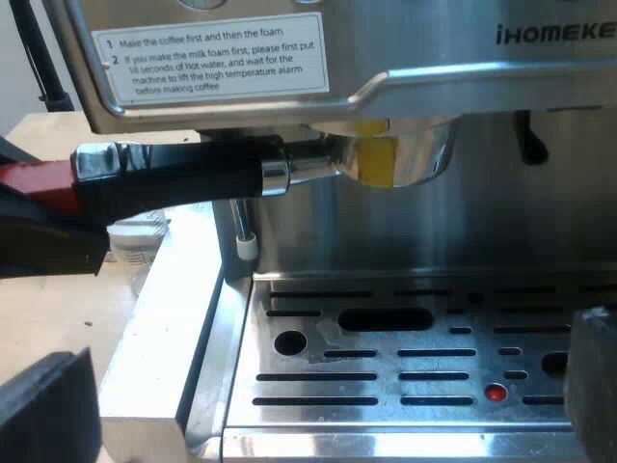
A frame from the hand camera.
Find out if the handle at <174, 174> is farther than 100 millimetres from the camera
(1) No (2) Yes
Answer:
(2) Yes
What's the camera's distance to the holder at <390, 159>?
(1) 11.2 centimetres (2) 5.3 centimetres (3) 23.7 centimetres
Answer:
(3) 23.7 centimetres
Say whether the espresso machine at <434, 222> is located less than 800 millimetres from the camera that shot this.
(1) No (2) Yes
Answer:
(2) Yes
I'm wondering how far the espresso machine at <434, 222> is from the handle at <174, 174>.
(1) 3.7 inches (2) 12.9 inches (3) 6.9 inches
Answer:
(3) 6.9 inches
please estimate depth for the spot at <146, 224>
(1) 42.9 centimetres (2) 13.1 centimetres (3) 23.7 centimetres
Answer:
(1) 42.9 centimetres
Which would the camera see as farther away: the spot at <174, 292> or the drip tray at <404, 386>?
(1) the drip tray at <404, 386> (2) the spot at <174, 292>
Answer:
(2) the spot at <174, 292>
